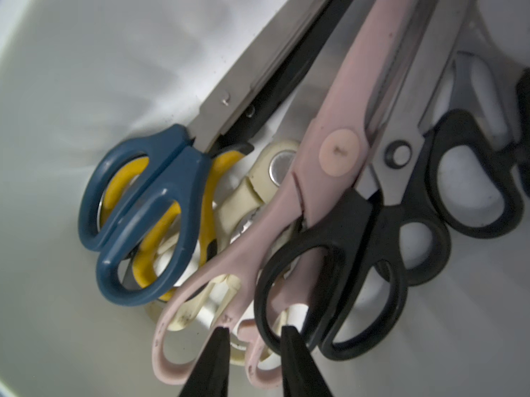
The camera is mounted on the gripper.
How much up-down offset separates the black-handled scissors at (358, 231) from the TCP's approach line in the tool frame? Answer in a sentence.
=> The vertical component of the black-handled scissors at (358, 231)'s offset from the gripper axis, in the wrist image, is 0.041 metres up.
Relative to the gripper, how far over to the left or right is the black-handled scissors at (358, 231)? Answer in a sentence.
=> To be in line with the black-handled scissors at (358, 231), the fingertips should slide 0.039 metres right.
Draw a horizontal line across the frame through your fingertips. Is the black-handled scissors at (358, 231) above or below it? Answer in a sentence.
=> In the frame, the black-handled scissors at (358, 231) is above the fingertips.
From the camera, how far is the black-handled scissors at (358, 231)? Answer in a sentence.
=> Along the camera's viewing axis, the black-handled scissors at (358, 231) is 0.090 metres out.
